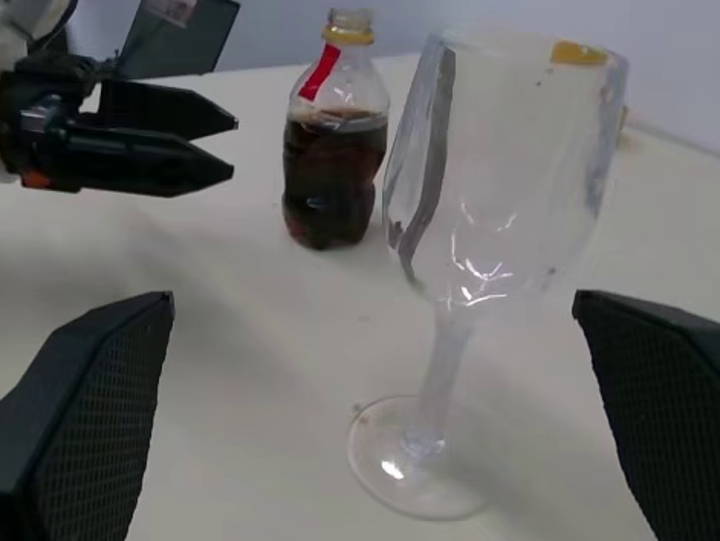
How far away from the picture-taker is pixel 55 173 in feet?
0.877

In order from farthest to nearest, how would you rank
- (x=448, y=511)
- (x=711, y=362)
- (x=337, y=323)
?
(x=337, y=323), (x=448, y=511), (x=711, y=362)

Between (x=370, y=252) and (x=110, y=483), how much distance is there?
35.0 centimetres

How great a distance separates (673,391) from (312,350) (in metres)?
0.254

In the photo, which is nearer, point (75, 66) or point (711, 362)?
point (711, 362)

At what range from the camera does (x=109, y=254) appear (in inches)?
14.70

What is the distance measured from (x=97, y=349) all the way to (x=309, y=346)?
0.257m

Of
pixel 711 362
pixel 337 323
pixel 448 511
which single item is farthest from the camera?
pixel 337 323

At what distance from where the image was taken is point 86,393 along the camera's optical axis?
0.066m

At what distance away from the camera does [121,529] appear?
2.95 inches

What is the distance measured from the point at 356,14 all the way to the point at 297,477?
27.4 cm

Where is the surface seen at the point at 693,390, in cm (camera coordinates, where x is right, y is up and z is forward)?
(4.0, -1.4, 7.6)

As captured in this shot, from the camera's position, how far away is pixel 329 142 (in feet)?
1.224

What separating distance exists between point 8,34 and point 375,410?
0.251m

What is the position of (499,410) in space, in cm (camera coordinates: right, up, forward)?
(6.8, -6.9, 30.4)

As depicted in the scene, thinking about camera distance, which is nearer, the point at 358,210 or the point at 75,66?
the point at 75,66

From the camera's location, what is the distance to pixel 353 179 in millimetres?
392

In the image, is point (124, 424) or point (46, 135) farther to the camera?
point (46, 135)

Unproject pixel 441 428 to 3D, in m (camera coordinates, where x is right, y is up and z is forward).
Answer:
(0.038, -0.074, 0.290)

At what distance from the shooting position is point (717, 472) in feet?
0.236

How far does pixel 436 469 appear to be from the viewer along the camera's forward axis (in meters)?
0.270

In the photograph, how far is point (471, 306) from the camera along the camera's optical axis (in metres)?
0.209
